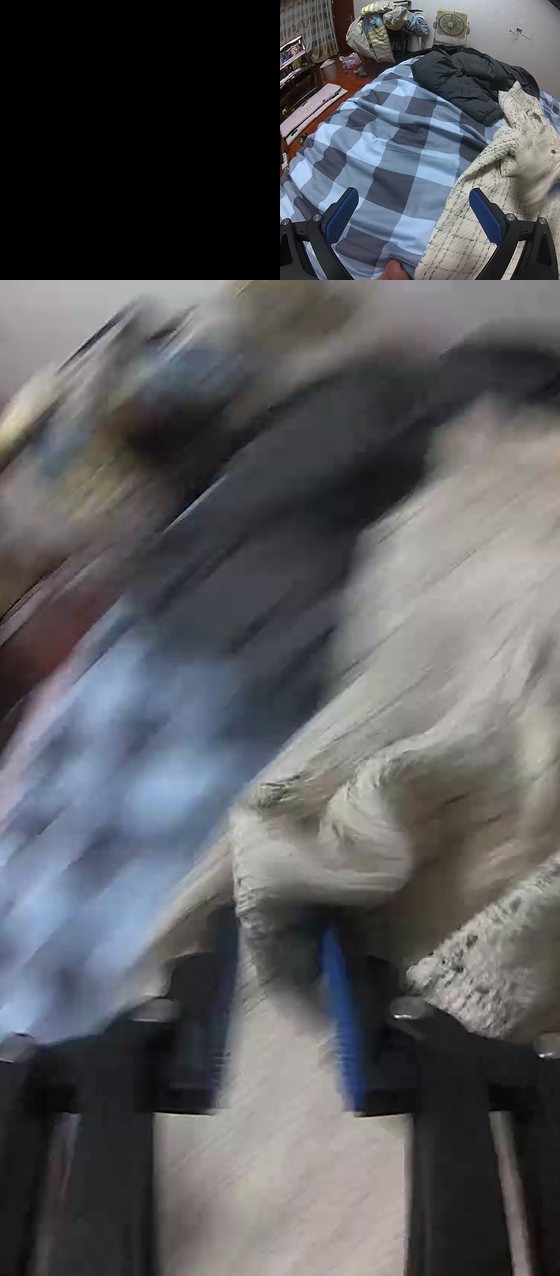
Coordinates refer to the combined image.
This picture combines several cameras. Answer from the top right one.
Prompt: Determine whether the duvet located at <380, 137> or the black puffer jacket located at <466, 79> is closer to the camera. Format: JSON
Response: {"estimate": "duvet"}

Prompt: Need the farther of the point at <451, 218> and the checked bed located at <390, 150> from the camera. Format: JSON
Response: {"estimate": "checked bed located at <390, 150>"}

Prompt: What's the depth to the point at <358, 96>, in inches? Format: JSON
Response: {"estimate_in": 14.2}

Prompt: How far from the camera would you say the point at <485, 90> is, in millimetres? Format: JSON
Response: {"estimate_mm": 381}

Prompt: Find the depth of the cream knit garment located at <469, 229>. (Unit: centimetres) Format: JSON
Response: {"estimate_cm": 16.5}

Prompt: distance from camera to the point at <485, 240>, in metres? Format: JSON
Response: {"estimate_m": 0.152}

